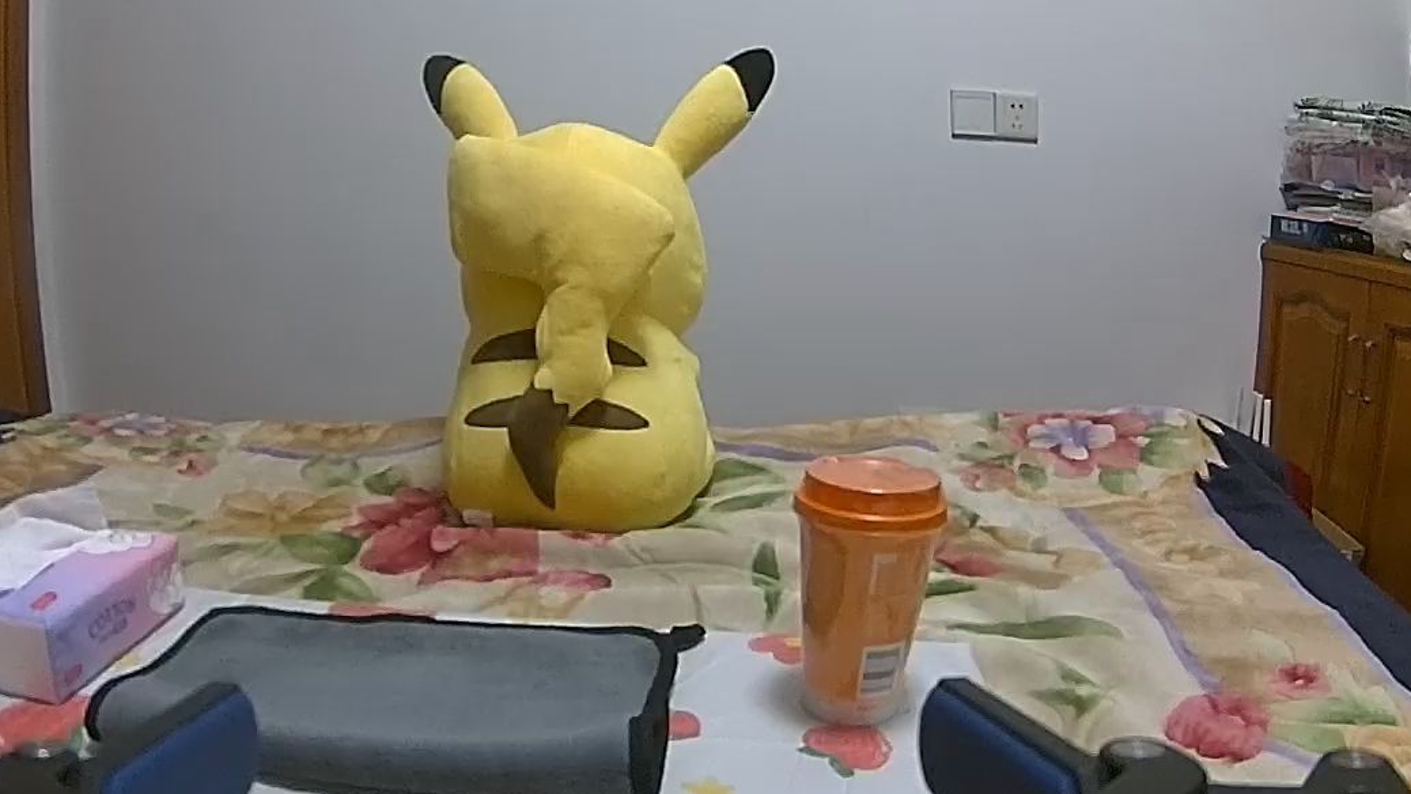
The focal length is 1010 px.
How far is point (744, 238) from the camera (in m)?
1.80
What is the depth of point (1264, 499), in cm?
87.3
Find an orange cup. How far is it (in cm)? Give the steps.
Position in the image: (865, 589)
Edge pixels: (799, 591), (926, 591)
Apparent span = 926 − 799 = 127 px
Physical span ≈ 6.8 cm
Depth = focal length × physical span / apparent span = 1010 × 6.8 / 127 = 54.1 cm
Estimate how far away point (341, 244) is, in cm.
188.9
